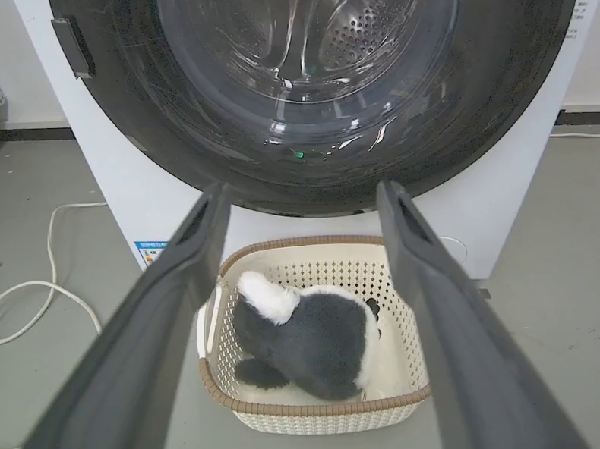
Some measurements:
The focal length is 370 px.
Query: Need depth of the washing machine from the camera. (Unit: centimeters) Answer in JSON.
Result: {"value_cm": 44.2}
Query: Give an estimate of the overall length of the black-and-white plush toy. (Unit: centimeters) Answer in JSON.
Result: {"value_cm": 20.8}
